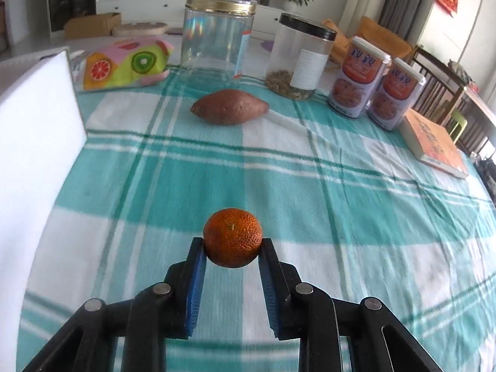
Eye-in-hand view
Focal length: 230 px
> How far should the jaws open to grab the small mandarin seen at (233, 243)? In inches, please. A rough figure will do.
1 in
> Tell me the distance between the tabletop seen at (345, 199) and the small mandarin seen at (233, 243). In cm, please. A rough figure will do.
15 cm
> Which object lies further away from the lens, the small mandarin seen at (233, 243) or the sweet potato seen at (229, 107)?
the sweet potato
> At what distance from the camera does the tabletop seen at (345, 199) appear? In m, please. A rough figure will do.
0.21 m
